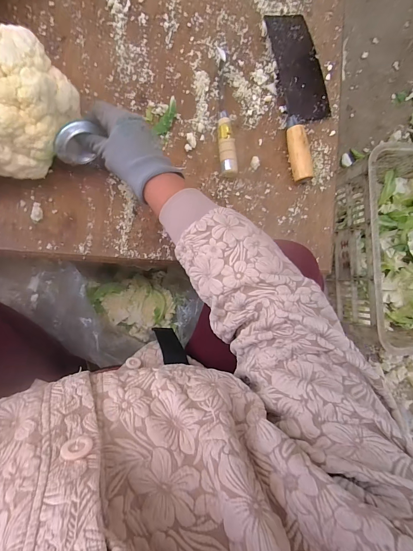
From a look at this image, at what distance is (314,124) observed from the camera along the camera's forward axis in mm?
480

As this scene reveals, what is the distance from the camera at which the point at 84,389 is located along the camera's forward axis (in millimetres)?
213

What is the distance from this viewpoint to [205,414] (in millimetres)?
189

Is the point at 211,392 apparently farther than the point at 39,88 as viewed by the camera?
No

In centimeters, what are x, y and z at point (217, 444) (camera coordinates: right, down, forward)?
(0.6, 9.5, 16.8)

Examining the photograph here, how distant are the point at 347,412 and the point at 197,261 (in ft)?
0.614

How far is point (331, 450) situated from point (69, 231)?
40.2 centimetres

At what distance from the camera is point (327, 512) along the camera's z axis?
5.38 inches

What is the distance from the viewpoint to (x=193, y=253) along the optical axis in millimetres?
314

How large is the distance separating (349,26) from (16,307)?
104.3 centimetres

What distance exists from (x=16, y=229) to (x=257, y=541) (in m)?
0.440

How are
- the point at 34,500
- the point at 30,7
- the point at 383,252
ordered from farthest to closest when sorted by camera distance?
the point at 383,252
the point at 30,7
the point at 34,500

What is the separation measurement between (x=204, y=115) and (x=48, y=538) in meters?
0.484

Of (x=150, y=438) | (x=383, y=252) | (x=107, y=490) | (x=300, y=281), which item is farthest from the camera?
(x=383, y=252)

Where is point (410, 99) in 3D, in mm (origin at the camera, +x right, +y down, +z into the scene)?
(563, -484, 819)

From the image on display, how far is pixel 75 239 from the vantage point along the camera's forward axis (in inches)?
16.74

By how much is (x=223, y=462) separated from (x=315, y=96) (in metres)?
0.525

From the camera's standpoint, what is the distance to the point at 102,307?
0.643m

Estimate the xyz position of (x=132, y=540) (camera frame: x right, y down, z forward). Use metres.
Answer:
(-0.037, 0.133, 0.149)

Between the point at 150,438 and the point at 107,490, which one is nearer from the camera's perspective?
the point at 107,490

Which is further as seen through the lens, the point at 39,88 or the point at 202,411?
the point at 39,88

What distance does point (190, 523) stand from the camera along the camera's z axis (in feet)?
0.502

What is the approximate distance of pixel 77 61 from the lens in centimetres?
42.4
